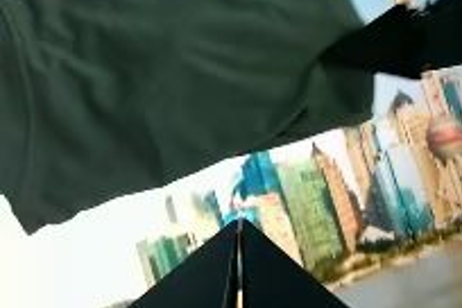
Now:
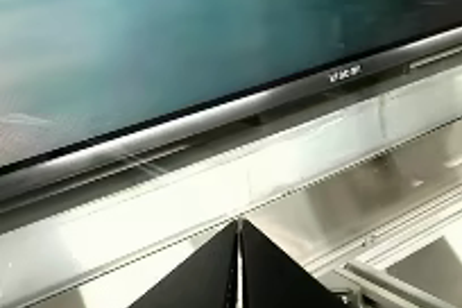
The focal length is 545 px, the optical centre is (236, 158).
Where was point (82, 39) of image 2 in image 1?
out of view
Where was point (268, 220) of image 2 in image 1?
out of view
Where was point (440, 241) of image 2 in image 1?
out of view
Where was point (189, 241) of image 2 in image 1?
out of view
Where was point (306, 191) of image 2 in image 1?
out of view
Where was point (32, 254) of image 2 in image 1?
out of view
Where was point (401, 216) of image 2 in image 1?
out of view
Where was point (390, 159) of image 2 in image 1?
out of view
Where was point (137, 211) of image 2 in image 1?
out of view
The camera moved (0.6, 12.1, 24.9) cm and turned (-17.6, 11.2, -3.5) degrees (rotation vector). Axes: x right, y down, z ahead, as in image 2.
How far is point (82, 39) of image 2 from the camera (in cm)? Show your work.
Same point in image 1: out of view, so can't triangulate
Depth by eye ≈ 26.9 cm
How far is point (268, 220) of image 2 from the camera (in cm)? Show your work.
Same point in image 1: out of view, so can't triangulate
Depth by eye ≈ 33.9 cm
